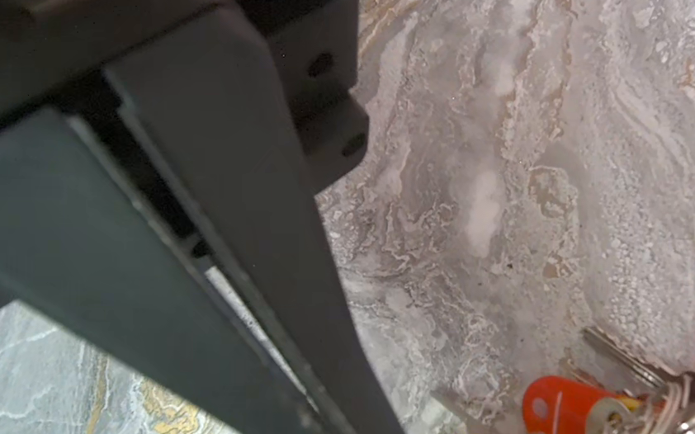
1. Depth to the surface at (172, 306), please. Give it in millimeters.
78 millimeters from the camera.
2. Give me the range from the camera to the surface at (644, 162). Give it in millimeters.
It's roughly 191 millimeters from the lens.
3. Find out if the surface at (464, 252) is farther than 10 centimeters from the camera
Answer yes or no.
yes
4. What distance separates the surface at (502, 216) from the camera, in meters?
Roughly 0.201 meters.
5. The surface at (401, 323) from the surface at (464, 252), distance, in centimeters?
Estimated: 3.3 centimeters.
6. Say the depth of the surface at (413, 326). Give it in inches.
That's 7.6 inches.
